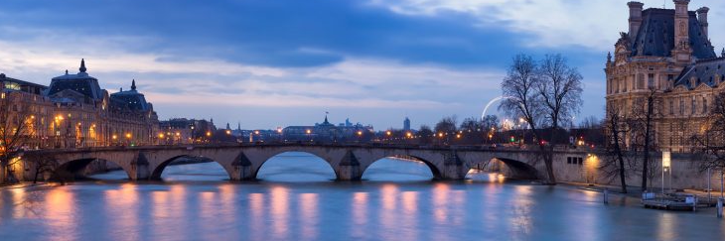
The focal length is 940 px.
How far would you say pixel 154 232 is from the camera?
181 ft

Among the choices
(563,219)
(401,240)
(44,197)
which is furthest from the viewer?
(44,197)

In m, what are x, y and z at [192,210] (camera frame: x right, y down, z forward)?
(-12.14, 6.44, 67.16)

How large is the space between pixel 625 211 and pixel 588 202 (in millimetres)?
7191

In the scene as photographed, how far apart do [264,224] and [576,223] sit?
19.8 m

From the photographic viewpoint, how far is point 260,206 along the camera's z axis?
70.1 metres

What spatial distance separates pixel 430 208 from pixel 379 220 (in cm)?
836

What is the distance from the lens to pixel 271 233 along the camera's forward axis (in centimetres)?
5480

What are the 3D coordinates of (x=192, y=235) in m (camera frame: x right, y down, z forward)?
(-9.75, 6.59, 53.95)

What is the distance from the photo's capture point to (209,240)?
52026 millimetres

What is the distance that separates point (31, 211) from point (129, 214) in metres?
7.03

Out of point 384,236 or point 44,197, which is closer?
point 384,236

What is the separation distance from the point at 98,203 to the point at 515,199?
108 feet

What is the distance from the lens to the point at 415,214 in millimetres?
64917

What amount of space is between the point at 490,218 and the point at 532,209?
6936 millimetres

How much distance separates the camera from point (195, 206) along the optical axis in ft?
230

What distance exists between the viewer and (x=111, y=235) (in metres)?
54.0

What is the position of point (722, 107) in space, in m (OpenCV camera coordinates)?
(28.07, -1.01, 72.99)

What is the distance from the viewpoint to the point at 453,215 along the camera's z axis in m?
64.3

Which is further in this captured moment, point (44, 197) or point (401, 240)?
point (44, 197)

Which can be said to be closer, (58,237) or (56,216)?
(58,237)

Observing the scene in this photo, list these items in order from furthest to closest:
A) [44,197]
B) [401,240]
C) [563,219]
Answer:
[44,197], [563,219], [401,240]

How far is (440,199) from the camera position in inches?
3012
